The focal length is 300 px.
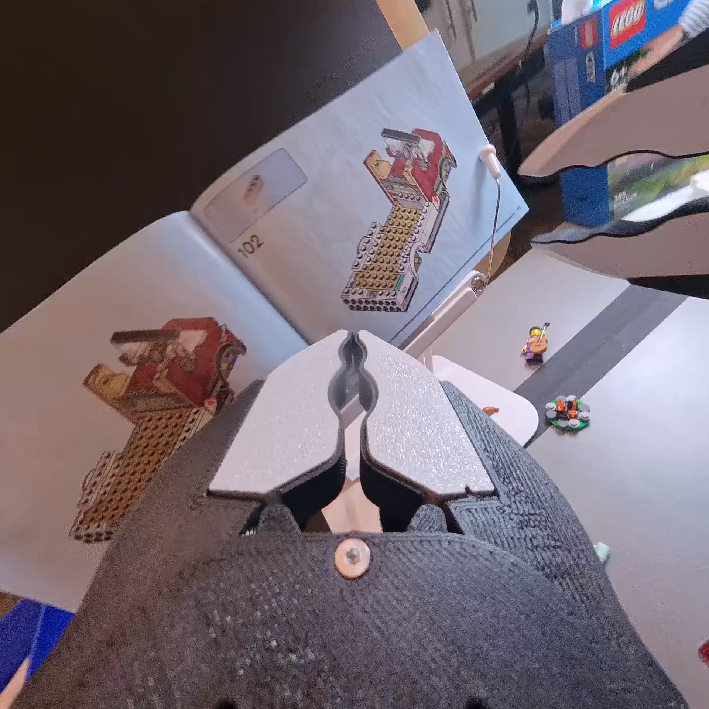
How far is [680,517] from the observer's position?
0.192 meters

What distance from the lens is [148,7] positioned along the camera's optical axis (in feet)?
0.440

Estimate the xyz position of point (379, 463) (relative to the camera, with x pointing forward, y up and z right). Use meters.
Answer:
(0.070, -0.026, 0.006)

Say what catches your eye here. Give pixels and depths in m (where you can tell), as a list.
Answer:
- dark strip [598,345]: 0.295 m
- white stand [452,303]: 0.192 m
- worktop [633,479]: 0.215 m
- open instruction booklet [268,237]: 0.154 m
- wire clip [491,157]

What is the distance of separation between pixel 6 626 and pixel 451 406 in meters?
0.508

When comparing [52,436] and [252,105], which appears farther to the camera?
[252,105]

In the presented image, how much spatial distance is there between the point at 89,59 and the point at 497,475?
222 mm

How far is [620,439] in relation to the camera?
235 mm

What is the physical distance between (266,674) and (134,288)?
0.145 metres

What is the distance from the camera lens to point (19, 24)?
12.0 cm

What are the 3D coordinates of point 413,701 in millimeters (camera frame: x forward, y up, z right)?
(37, -43, 7)

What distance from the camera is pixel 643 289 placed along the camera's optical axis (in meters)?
0.310

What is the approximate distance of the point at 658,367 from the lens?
0.838 ft

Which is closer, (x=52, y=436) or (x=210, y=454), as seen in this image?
(x=210, y=454)

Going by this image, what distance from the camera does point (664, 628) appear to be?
0.167 m

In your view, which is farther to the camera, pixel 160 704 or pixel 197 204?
pixel 197 204

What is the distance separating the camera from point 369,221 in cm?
17.3

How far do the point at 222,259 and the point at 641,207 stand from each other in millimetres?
497
